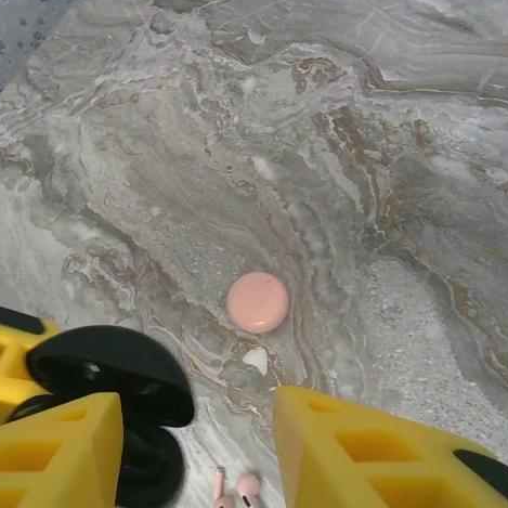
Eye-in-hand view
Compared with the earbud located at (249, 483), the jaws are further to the left in the image.
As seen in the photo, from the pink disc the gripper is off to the left.
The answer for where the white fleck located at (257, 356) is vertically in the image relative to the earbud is up.
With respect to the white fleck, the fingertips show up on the left side of the frame.
